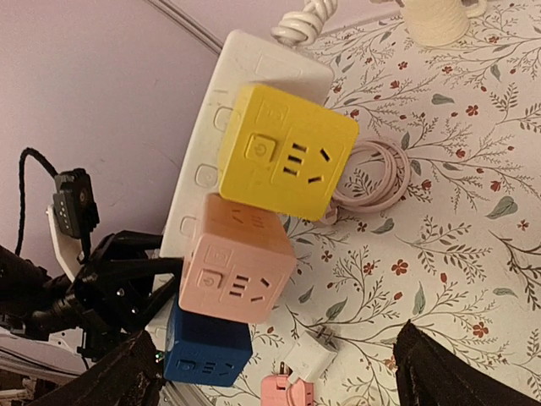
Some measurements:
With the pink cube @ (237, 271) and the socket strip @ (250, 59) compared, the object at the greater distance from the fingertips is the socket strip.
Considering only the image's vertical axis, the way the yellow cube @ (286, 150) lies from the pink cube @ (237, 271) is up.
